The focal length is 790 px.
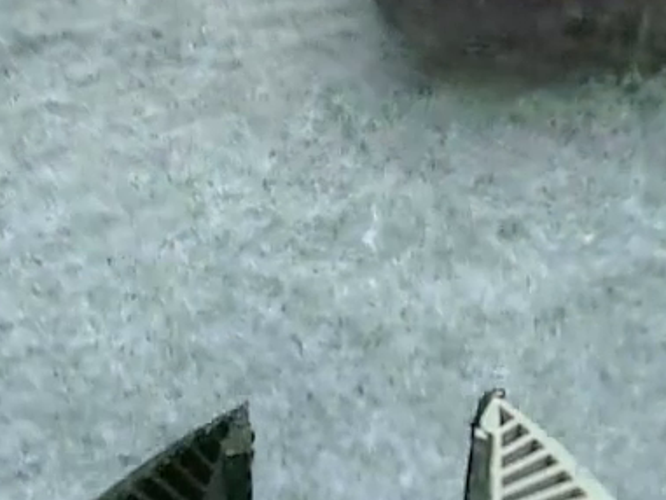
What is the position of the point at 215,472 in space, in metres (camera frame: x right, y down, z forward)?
(-0.017, 0.032, 0.112)

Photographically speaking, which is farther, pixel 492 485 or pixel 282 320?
pixel 282 320

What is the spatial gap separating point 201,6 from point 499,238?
8.6cm

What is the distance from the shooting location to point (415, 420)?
0.491 feet

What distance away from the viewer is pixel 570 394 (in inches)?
5.95

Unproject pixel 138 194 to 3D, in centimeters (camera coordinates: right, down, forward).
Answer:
(-4.1, -1.2, 16.7)

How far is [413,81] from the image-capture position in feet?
0.576

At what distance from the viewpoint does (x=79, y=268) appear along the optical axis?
162 millimetres

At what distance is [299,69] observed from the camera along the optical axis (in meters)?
0.177

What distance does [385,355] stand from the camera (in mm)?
154

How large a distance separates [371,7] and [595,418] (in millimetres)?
101

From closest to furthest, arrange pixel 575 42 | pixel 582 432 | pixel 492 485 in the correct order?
pixel 492 485 → pixel 582 432 → pixel 575 42

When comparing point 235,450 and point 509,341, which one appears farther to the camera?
point 509,341

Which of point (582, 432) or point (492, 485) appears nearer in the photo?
point (492, 485)

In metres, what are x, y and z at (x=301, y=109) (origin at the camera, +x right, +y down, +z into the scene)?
(-0.007, -0.030, 0.174)

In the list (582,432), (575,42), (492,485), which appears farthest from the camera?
(575,42)

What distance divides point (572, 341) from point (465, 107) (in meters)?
0.055

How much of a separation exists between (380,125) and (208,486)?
9.2 cm

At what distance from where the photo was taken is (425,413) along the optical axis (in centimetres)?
15.0

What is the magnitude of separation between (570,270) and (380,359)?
4.2cm

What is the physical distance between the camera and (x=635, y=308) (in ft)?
0.514

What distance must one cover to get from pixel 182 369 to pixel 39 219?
4.6 centimetres

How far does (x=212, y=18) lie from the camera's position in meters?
0.183
